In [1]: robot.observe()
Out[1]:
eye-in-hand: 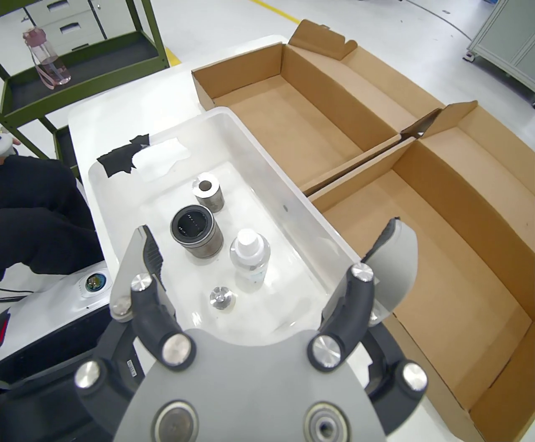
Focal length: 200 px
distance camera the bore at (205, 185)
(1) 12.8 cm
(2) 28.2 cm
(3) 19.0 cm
(2)
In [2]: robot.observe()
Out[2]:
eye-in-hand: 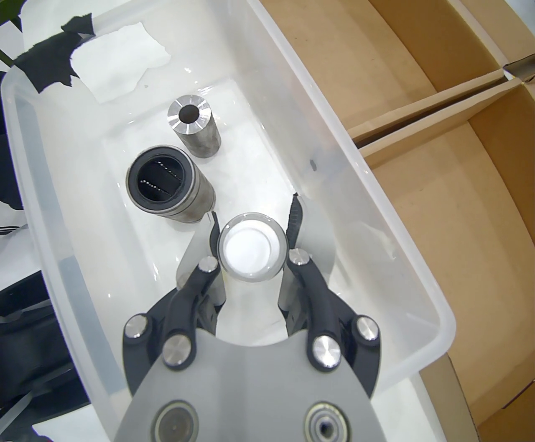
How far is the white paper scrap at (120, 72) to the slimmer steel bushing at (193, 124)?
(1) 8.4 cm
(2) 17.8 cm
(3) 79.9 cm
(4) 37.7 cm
(1)
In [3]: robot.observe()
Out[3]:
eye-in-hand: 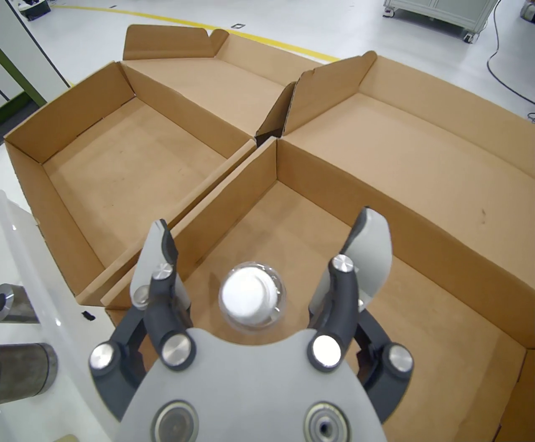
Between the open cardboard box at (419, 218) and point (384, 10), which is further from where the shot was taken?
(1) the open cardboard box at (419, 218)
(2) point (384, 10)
(2)
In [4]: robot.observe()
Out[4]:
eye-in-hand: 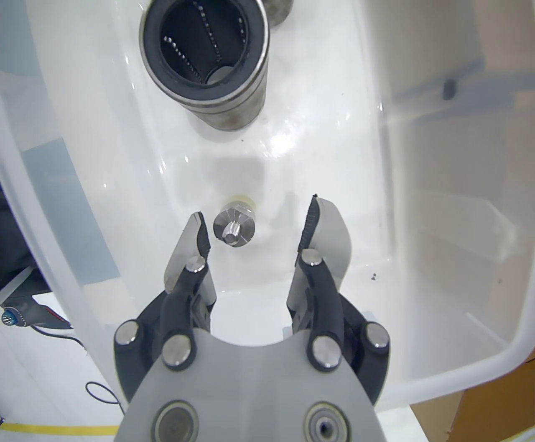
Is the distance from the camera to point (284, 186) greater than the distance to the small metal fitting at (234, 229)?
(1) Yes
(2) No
(1)
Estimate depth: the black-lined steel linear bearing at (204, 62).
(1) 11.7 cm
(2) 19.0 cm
(1)
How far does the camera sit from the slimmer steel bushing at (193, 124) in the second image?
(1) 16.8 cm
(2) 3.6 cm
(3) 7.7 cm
(1)
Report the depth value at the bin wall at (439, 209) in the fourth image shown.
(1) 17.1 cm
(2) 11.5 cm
(2)
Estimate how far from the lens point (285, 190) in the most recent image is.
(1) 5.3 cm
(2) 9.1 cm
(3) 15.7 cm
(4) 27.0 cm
(3)
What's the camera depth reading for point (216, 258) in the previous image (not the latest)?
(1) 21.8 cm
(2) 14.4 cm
(1)
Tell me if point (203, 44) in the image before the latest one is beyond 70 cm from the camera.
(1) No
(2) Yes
(1)
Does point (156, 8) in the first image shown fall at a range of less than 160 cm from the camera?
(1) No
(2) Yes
(1)
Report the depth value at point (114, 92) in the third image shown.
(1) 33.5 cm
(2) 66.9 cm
(1)
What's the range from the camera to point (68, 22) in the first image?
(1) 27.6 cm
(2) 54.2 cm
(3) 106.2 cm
(3)
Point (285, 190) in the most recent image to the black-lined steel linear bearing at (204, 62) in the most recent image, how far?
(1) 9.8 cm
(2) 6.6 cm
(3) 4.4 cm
(1)
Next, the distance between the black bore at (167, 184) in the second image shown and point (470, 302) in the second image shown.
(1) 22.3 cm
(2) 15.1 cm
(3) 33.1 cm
(3)
